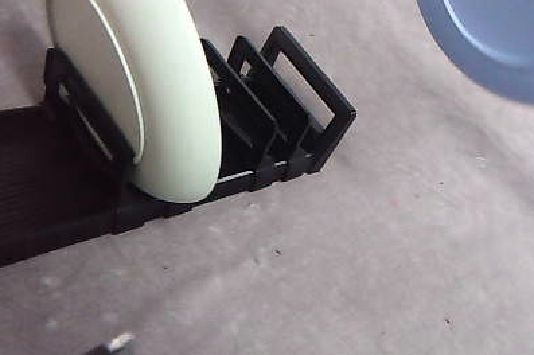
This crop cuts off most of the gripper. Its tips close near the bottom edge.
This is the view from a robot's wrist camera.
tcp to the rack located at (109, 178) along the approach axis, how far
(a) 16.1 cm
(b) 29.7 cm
b
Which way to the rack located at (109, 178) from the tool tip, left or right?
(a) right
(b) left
b
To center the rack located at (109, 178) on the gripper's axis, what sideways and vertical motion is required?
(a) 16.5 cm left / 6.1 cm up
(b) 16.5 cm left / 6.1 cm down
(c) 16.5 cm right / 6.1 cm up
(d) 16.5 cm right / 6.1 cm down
b
